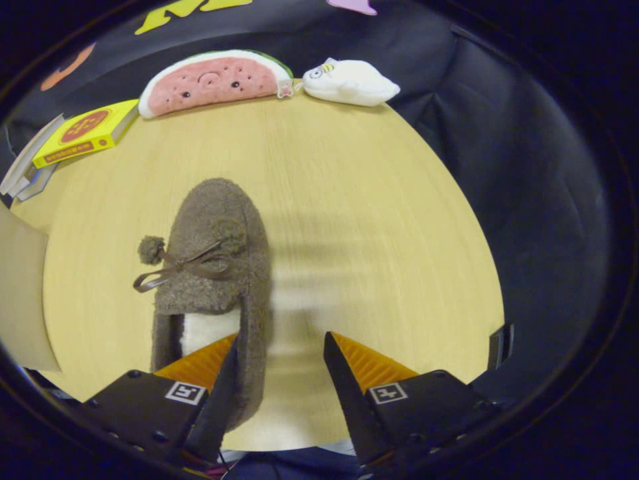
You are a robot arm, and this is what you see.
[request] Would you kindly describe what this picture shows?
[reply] A two-fingered gripper reaches over a table holding a fuzzy brown shoe with a bow, with a watermelon-slice plush, a white plush and a yellow item towards the back.
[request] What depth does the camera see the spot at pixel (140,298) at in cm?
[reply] 14.9 cm
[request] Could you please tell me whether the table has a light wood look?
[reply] Yes, it does.
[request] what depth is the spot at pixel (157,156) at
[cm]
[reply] 23.1 cm
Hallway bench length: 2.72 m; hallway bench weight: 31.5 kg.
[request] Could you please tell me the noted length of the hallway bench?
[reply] The hallway bench is noted as 2.72 m long.
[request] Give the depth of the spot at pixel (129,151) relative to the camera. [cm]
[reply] 22.4 cm
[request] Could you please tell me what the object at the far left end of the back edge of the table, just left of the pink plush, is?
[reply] It is a yellow box or book with a red circle on its front.
